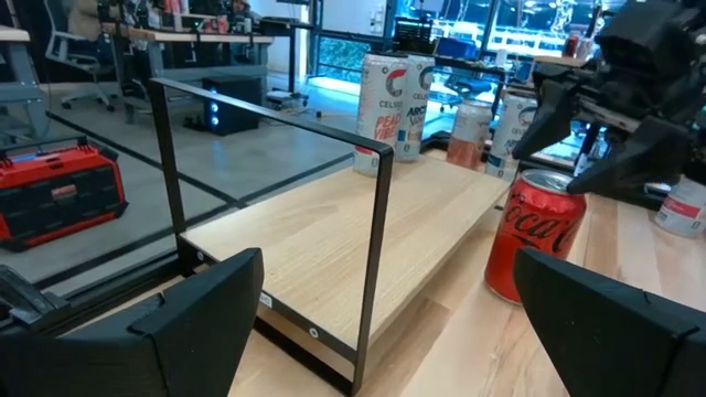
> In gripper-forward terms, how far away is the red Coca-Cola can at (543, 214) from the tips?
Estimated 19.5 centimeters.
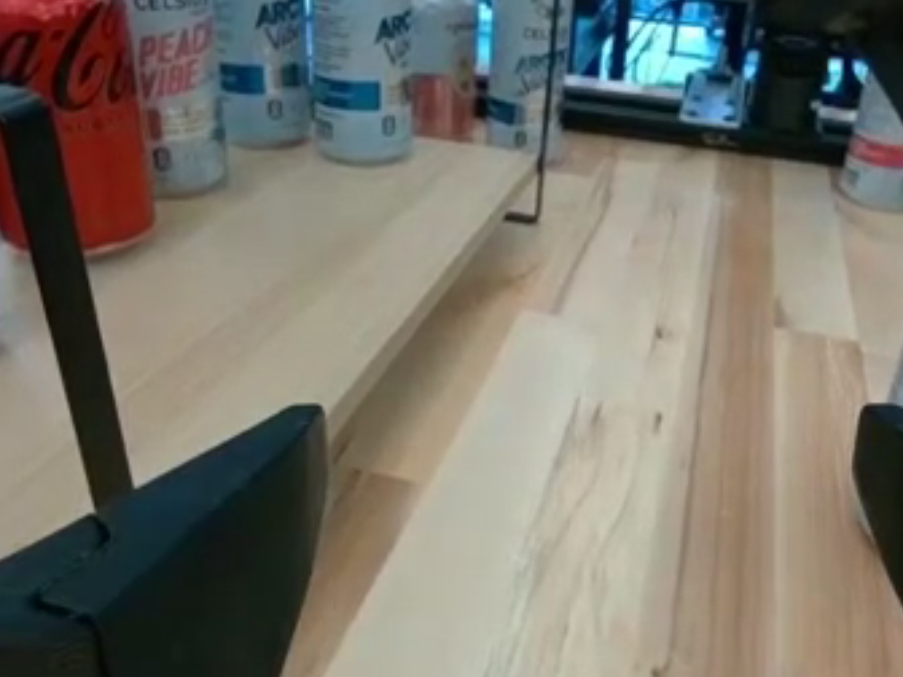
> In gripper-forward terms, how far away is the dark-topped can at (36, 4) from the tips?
Estimated 25.6 centimeters.
